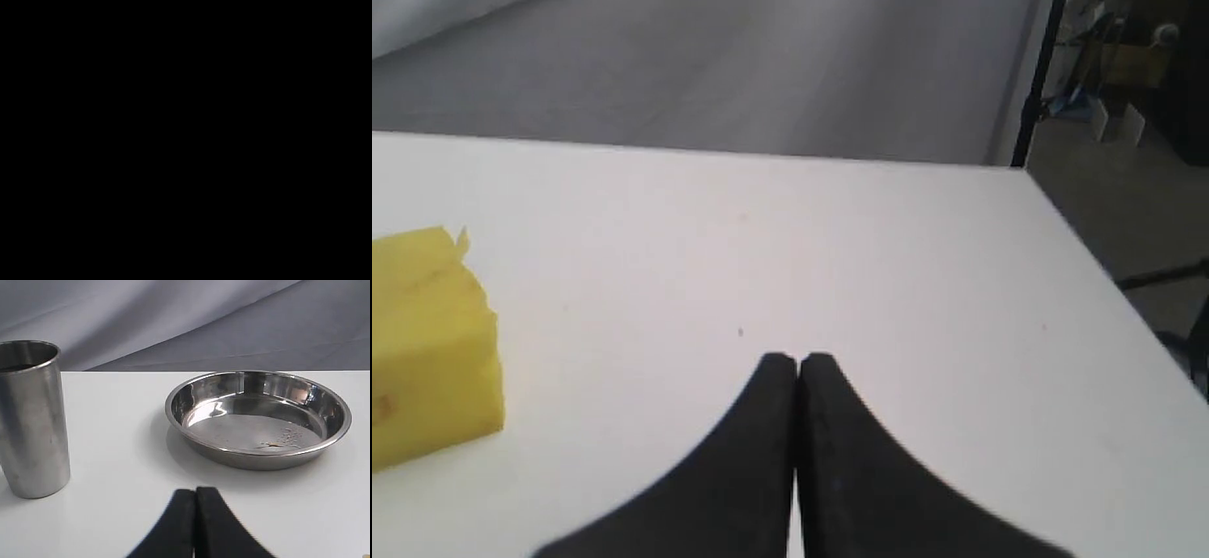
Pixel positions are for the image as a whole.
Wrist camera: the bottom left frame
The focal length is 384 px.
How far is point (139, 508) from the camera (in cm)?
38.6
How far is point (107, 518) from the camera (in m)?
0.38
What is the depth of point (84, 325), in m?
0.93
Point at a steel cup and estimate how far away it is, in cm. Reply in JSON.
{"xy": [18, 418], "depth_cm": 33.5}
